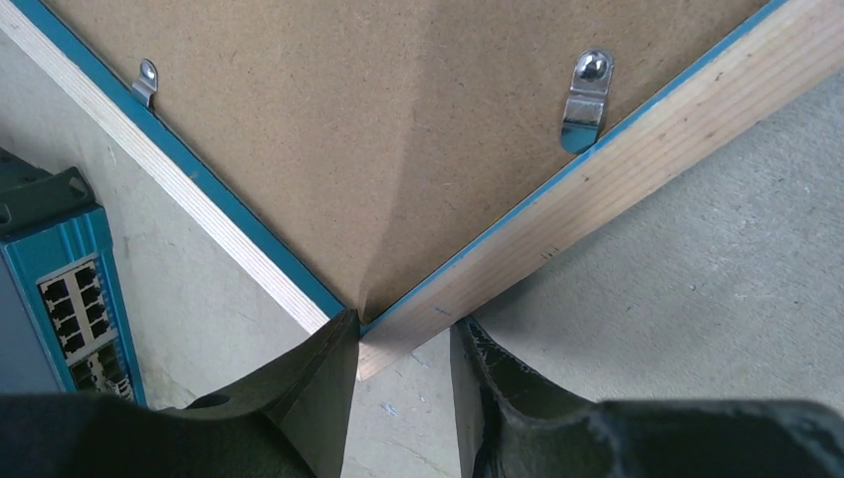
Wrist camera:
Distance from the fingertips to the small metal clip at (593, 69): 9.5 centimetres.
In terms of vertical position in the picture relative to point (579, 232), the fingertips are further down.
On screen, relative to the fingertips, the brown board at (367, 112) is higher.
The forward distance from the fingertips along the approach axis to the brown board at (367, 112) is 2.4 centimetres.
